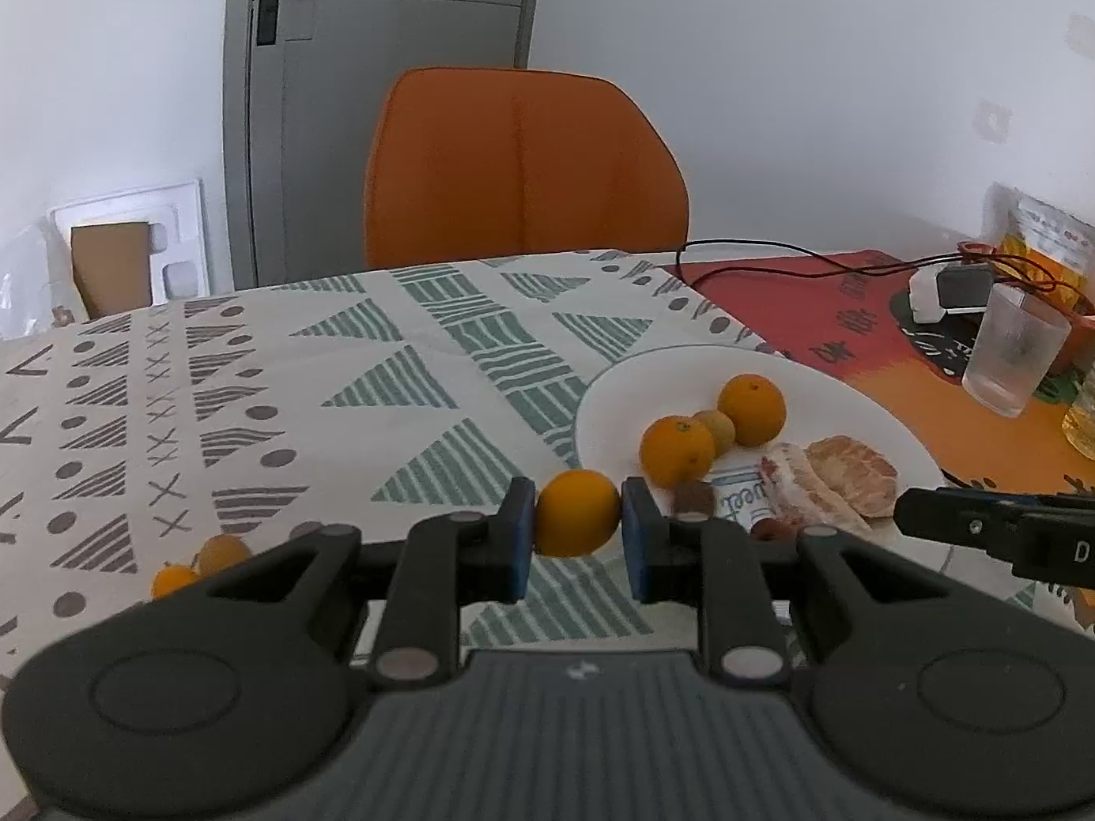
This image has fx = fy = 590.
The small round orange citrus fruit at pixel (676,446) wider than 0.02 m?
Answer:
yes
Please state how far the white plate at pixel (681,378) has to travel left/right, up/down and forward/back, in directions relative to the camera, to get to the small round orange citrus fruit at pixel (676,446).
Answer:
left by 0.013 m / down by 0.030 m / back by 0.064 m
